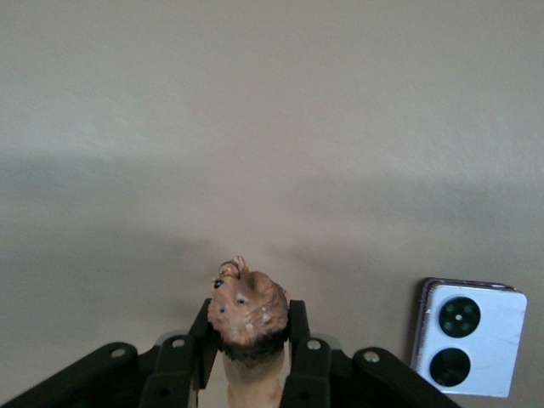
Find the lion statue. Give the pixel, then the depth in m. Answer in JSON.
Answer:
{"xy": [249, 310], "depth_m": 0.130}

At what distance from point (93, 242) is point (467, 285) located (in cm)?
27.7

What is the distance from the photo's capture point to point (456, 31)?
23.0 centimetres

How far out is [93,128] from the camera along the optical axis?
232 mm

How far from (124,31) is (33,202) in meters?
0.138

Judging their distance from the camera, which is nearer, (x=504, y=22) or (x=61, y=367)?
(x=504, y=22)

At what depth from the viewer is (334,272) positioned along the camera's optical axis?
0.814ft

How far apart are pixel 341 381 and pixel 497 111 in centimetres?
22.9

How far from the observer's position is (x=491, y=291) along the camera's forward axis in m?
0.236

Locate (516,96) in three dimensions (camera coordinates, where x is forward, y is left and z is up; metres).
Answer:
(0.236, -0.175, 0.080)

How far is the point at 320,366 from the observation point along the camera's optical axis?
10.5cm

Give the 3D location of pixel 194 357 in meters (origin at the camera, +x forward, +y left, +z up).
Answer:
(0.113, 0.028, -0.052)

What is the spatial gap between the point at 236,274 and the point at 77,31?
0.208 metres

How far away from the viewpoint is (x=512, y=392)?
263 mm

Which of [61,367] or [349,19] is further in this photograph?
[61,367]

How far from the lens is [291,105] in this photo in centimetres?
23.3

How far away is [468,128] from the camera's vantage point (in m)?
0.238
